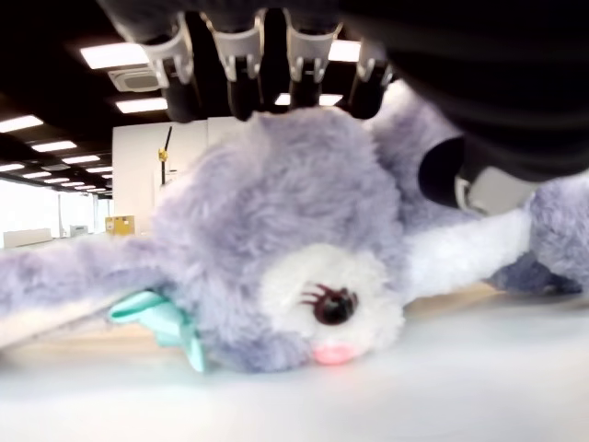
Q: How far away from the viewer does the mint green ribbon seen at (165, 321) sit?
A: roughly 12.8 cm
Q: How far away does pixel (240, 314) sit from the point where this was shot?
A: roughly 12.7 cm
Q: Which would the camera see as farther away: pixel (166, 242) or pixel (393, 343)?
A: pixel (393, 343)
Q: Along the viewing direction, how far away is pixel (373, 355)?
A: roughly 15.4 cm
Q: Depth of pixel (230, 295) from the viewer?
A: roughly 12.4 cm
Q: What's the z-distance of pixel (305, 362) from the camera?
A: roughly 14.8 cm
